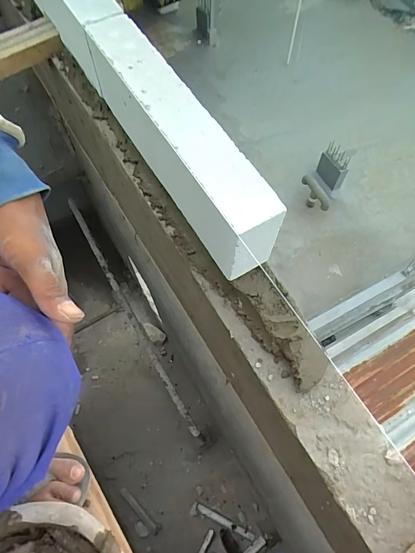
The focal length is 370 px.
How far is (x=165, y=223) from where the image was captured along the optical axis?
2.806 ft

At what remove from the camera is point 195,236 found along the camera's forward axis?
0.80 metres

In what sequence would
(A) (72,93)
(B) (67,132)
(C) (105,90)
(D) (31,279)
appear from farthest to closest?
1. (B) (67,132)
2. (A) (72,93)
3. (C) (105,90)
4. (D) (31,279)

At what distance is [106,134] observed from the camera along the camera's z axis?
96.2 centimetres

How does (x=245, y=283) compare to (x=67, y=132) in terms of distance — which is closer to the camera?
(x=245, y=283)

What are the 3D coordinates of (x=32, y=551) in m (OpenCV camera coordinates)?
(-0.191, 0.301, 0.407)

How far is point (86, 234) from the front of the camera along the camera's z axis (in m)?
2.54

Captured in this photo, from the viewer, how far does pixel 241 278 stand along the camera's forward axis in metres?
0.77

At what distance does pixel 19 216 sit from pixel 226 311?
54.3 cm

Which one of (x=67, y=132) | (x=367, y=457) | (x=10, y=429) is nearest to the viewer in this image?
(x=10, y=429)

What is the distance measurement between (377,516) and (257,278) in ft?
1.53

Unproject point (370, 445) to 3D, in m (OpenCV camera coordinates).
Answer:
(0.300, 0.311, 0.686)

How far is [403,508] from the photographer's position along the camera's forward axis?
64.7 cm

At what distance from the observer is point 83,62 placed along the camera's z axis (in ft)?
2.99

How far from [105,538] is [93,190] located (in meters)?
2.60

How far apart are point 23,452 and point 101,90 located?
870 millimetres

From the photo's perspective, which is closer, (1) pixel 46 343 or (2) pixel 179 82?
(1) pixel 46 343

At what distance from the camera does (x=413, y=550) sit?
0.60 meters

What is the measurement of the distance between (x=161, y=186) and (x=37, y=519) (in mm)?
664

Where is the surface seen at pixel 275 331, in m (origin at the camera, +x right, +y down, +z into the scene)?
(0.132, 0.106, 0.717)

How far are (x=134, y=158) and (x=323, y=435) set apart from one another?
28.97 inches

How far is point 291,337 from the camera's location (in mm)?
707

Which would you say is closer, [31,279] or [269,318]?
[31,279]
